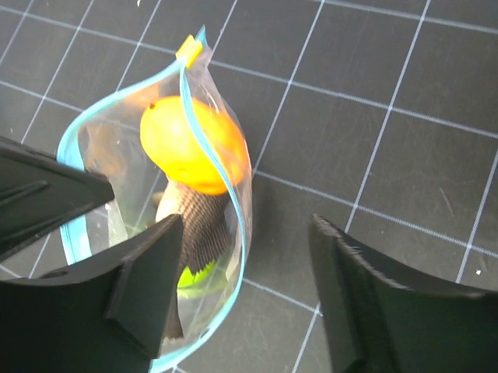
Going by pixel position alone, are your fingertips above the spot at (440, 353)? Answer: Yep.
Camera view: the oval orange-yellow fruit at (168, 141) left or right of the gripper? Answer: Left.
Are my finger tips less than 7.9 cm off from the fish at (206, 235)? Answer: Nope.
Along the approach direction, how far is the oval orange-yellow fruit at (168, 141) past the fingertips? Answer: 7.4 cm.
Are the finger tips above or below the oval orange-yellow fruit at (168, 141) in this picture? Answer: Below.
